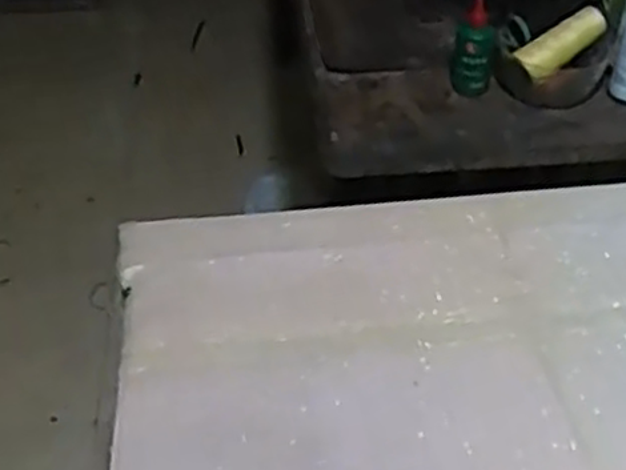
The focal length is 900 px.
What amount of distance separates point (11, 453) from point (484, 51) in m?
1.034

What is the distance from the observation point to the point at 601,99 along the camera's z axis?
948 mm

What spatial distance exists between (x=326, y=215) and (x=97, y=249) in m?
1.131

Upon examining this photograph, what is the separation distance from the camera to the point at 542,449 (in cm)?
62.4

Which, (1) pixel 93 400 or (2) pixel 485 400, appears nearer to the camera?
(2) pixel 485 400

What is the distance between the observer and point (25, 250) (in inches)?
72.95

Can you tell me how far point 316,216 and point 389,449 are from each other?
0.248 meters

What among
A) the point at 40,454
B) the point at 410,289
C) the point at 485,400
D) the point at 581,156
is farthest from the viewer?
the point at 40,454

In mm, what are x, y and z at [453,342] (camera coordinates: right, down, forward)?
(110, 84, 700)

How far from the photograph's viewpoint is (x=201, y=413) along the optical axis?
65.3 centimetres

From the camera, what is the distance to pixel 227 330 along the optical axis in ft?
2.358

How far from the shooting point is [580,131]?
88.6 cm

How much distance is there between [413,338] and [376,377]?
0.049 m

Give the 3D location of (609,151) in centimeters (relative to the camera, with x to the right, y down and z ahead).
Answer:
(29.6, -8.4, 88.1)

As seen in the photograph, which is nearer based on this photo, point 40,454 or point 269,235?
point 269,235

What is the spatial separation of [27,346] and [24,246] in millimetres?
260

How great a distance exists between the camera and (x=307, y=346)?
70.5 cm

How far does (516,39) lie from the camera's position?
3.047 ft

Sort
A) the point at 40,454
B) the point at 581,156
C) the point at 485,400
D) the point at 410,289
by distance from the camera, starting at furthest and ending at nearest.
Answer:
the point at 40,454
the point at 581,156
the point at 410,289
the point at 485,400

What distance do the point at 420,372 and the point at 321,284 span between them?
0.121 metres

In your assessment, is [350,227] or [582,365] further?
[350,227]

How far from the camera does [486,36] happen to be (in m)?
0.922

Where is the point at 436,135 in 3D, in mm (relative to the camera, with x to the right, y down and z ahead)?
(127, -103, 916)
